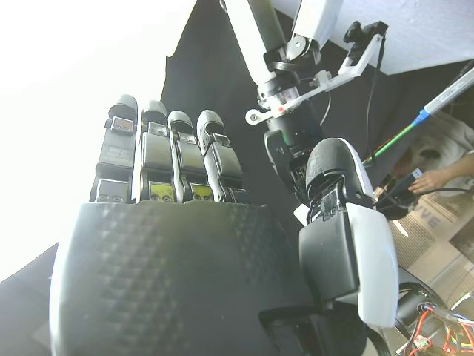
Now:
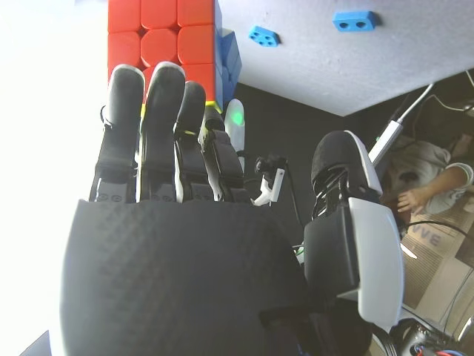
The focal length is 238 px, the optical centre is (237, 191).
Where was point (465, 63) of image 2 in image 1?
out of view
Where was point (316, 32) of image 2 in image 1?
out of view
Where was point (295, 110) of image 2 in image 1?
[338, 58]
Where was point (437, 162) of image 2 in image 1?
[464, 144]
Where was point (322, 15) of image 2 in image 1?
out of view
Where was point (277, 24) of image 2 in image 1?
out of view
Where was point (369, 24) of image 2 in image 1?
out of view
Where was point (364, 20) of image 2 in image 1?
out of view
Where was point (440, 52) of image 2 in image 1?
out of view
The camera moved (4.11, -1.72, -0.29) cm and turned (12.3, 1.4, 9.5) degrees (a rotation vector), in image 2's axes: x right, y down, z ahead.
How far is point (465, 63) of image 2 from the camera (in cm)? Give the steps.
Same point in image 1: out of view, so can't triangulate
Depth ≈ 28.5 cm
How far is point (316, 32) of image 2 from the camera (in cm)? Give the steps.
Same point in image 1: out of view, so can't triangulate
Depth ≈ 31.6 cm
